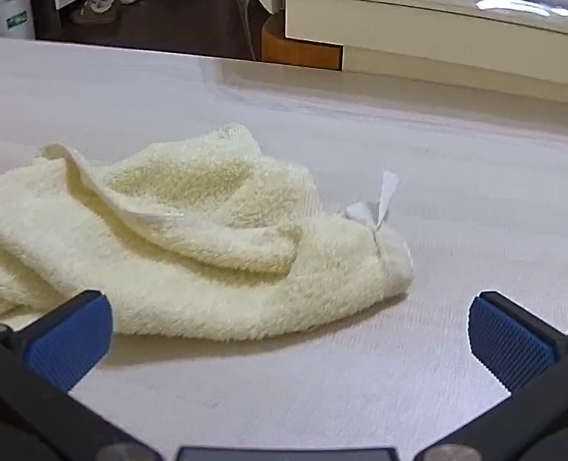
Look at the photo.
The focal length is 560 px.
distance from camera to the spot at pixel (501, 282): 261 mm.
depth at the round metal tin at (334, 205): Not visible.
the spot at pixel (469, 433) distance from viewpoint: 64 mm.
